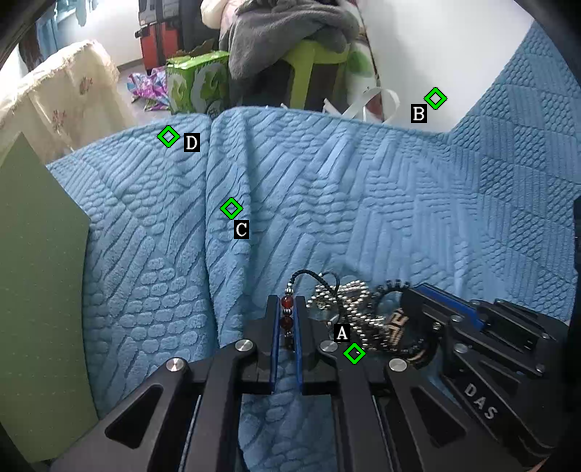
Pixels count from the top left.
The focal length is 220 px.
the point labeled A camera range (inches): 2.9
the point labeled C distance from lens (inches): 6.1
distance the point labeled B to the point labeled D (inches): 21.2
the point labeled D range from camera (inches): 7.3
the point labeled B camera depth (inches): 13.6
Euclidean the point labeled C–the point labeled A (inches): 4.9
